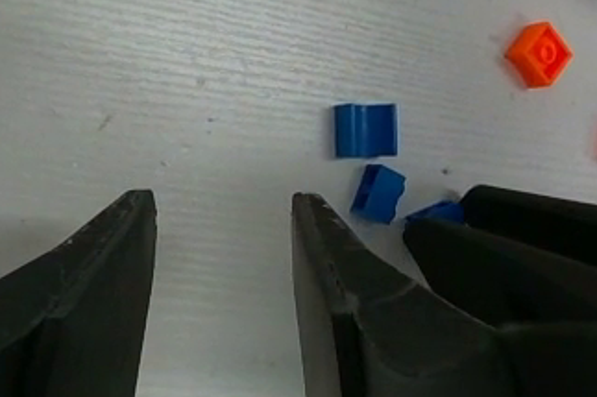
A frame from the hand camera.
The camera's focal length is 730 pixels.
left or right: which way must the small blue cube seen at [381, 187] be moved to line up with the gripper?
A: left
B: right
A
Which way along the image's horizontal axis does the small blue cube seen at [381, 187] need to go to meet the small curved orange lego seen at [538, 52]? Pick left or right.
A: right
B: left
A
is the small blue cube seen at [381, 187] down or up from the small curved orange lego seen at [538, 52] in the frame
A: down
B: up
A
